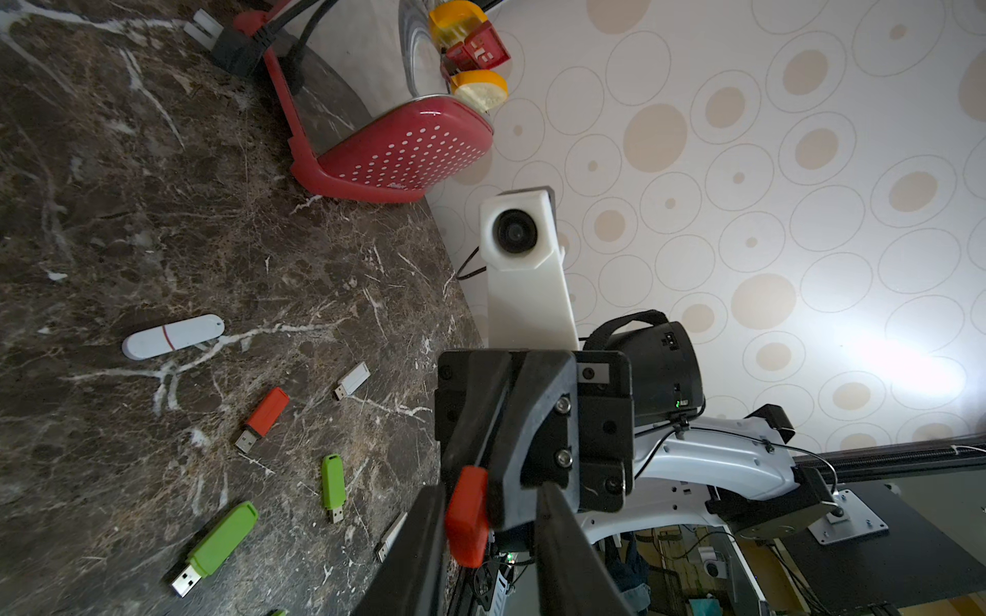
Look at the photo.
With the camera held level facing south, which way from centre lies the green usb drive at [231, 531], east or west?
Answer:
east
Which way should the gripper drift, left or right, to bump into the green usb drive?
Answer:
left
